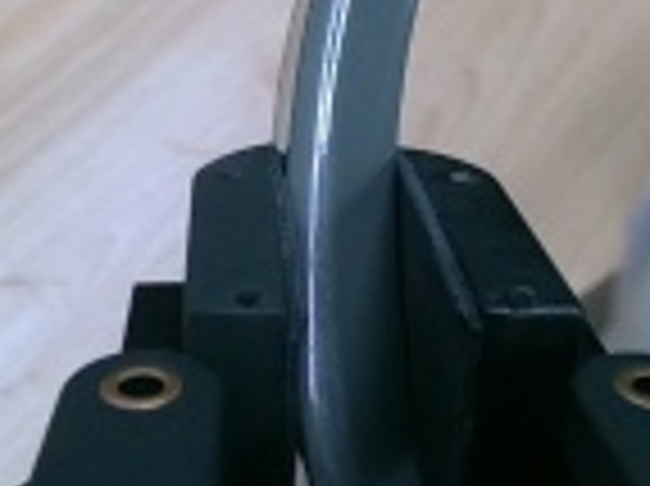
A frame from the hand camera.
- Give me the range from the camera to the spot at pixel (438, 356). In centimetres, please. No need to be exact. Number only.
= 8
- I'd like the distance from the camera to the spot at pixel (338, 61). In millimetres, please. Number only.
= 91
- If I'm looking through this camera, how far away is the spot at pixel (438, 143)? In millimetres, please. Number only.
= 460
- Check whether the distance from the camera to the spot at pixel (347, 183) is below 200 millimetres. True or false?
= True.
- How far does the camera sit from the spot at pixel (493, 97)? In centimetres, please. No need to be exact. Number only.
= 48
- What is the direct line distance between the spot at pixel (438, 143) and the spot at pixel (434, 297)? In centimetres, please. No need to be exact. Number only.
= 39
